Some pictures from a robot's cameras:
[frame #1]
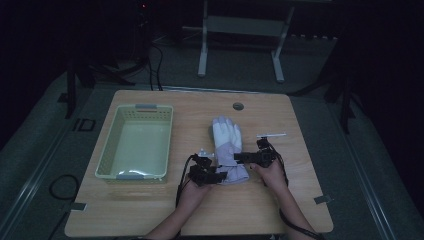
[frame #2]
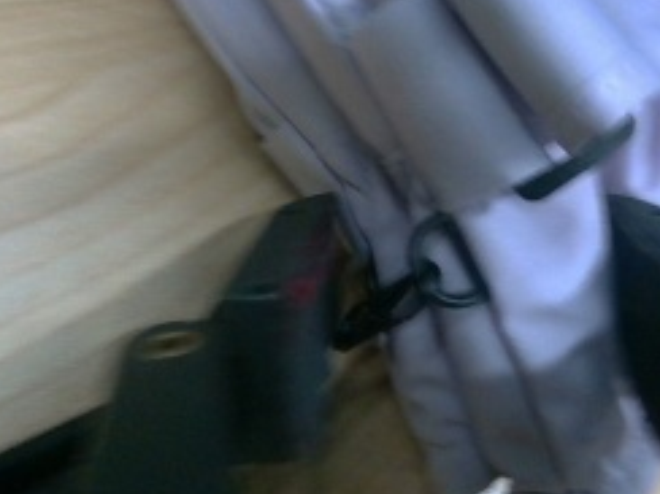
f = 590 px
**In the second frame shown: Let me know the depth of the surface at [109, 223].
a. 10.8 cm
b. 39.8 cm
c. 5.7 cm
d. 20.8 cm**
a. 10.8 cm

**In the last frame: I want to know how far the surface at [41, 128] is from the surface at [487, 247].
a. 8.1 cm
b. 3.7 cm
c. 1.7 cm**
a. 8.1 cm

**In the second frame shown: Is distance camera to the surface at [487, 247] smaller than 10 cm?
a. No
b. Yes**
b. Yes

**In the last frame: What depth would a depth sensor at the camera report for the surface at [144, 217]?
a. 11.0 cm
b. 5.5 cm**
a. 11.0 cm

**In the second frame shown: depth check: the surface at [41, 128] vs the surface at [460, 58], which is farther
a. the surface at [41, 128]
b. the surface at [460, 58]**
a. the surface at [41, 128]

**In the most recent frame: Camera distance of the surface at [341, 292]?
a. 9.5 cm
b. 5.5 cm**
a. 9.5 cm

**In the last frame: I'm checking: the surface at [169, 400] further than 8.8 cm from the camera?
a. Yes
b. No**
b. No

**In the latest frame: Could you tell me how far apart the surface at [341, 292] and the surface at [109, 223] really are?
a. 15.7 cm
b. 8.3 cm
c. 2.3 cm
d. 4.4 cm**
d. 4.4 cm

